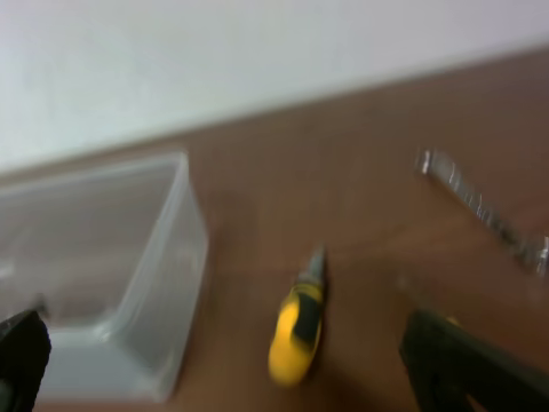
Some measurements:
which way to nudge the arm for the yellow-and-black screwdriver at x=295, y=342, left or right Answer: right
How far from the camera would you say the container at x=84, y=240 is? Answer: around 41.2 centimetres
which way to nudge the arm for the container at x=84, y=240, left or right Answer: left
Forward distance along the approach axis, fingertips to the yellow-and-black screwdriver at x=295, y=342? Answer: around 10.0 centimetres
